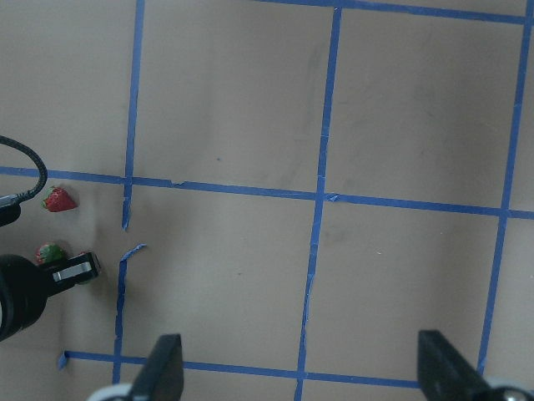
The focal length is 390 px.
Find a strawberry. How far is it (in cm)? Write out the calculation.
Location: (58, 200)
Edge pixels: (56, 211), (66, 191)
Span in the image = sqrt((66 - 56)^2 + (211 - 191)^2) = 22 px
True span ≈ 2.7 cm
Distance from the camera = focal length * true span / span in the image = 390 * 2.7 / 22 = 47.9 cm
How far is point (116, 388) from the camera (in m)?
0.514
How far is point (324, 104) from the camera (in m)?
0.481
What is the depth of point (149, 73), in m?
0.479
